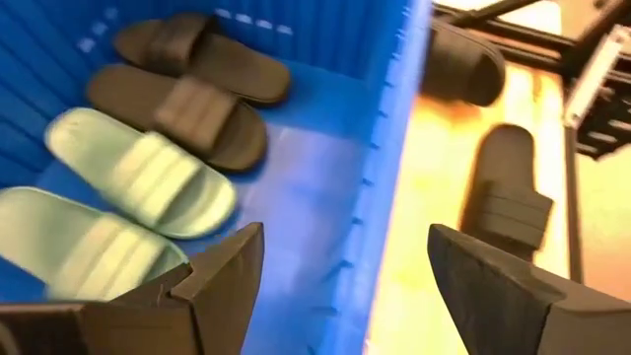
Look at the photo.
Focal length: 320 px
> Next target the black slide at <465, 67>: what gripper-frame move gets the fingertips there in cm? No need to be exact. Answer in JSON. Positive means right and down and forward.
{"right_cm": 20, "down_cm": -5, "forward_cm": 38}
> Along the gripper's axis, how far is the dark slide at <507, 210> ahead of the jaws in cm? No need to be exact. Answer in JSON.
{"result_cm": 26}
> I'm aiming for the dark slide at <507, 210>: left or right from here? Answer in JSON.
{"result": "right"}
